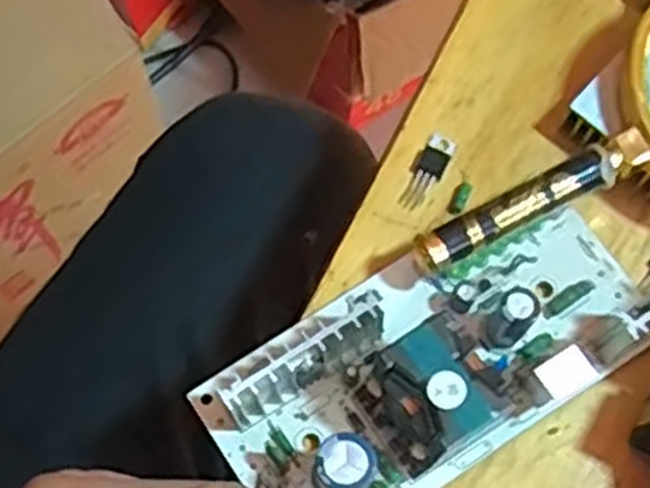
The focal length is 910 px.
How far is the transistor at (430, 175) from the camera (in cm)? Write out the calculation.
Edge pixels: (445, 136), (406, 208)
Real span ≈ 2.9 cm
Span in pixels = √((445 - 406)² + (208 - 136)²) = 82 px
Depth = focal length · real span / span in pixels = 910 · 2.9 / 82 = 32.2 cm
